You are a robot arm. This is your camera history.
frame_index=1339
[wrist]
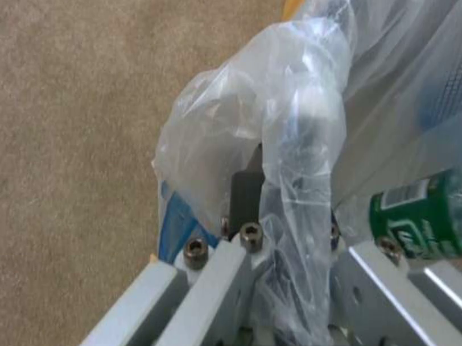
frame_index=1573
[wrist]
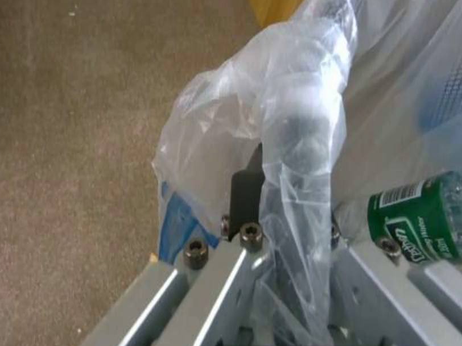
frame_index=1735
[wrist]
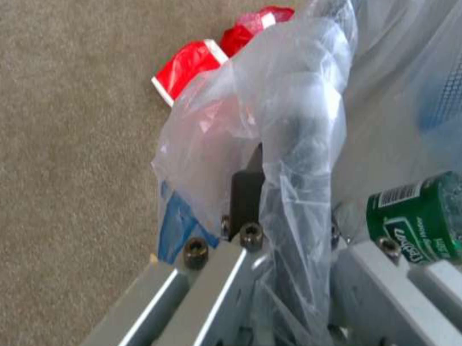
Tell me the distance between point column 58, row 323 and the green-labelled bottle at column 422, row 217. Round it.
39 centimeters.

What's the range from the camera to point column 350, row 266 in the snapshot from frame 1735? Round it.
9 centimeters.

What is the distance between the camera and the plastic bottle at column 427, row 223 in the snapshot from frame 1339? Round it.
18 centimeters.

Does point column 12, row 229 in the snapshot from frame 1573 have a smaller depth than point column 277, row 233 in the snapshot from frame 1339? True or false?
False.

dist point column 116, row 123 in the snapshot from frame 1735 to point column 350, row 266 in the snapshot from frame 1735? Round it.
41 centimeters.

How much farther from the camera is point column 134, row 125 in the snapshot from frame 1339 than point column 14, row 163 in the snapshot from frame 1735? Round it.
11 centimeters.

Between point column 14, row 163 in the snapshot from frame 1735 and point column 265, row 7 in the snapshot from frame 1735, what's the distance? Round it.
50 centimeters.

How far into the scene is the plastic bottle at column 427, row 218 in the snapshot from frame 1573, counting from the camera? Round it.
17 centimeters.

